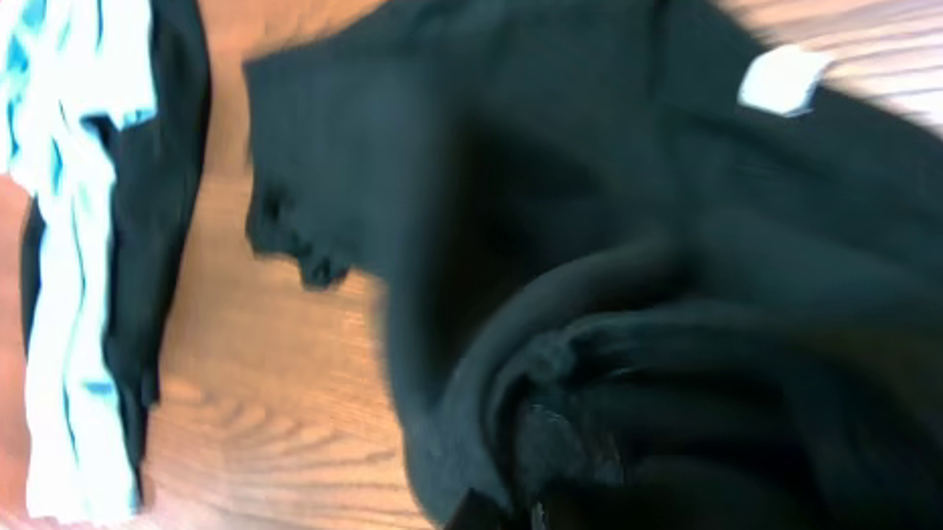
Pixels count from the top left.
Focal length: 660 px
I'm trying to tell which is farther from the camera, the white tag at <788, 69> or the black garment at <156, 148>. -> the black garment
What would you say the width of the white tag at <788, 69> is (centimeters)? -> ~3.2 cm
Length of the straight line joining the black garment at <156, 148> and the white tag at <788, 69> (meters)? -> ~0.464 m
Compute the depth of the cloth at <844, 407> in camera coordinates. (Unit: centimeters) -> ~24.3 cm
